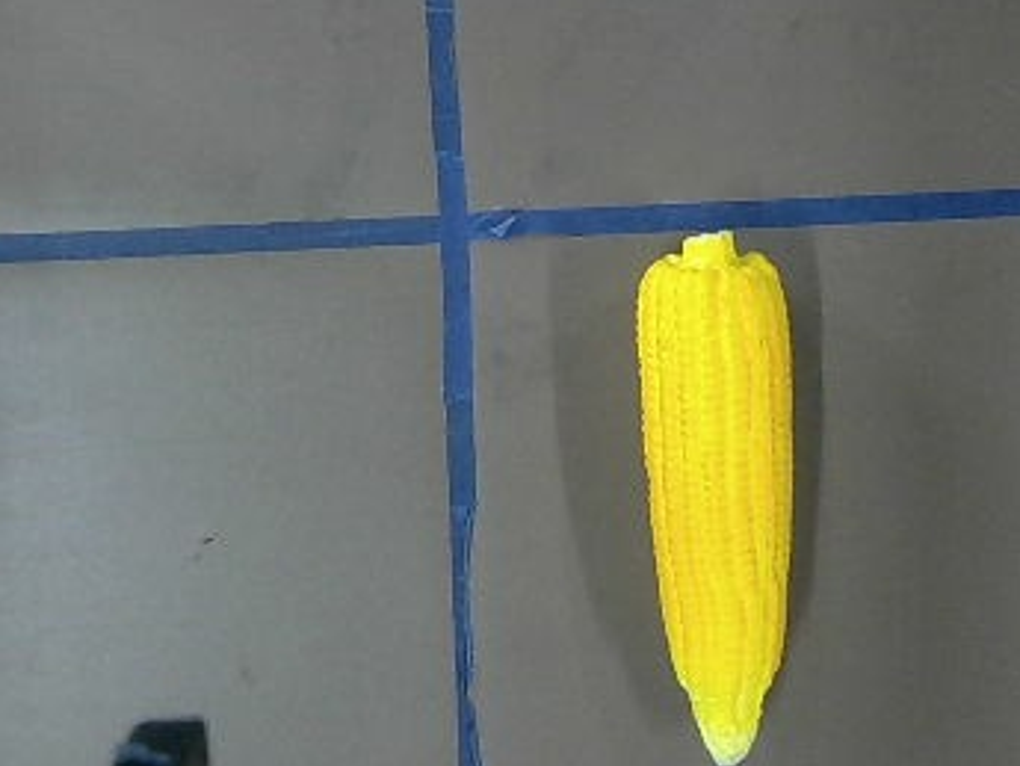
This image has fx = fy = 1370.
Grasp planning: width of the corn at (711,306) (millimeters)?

Best guess: 47mm.

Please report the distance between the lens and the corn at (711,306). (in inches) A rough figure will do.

Estimated at 18in.

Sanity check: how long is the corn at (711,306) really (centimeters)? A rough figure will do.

Probably 19cm.

